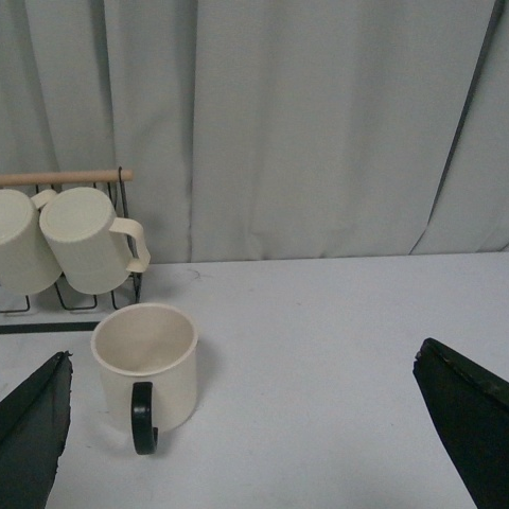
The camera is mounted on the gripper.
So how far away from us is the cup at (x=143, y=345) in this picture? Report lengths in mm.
436 millimeters
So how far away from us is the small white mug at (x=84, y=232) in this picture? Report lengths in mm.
409 millimeters
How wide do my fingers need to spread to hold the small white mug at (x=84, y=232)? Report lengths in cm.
8.4 centimeters
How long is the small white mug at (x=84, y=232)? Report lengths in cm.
11.8 centimeters
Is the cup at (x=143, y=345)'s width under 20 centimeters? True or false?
True
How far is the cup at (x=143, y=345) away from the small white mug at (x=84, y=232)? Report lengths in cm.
12.9 centimeters
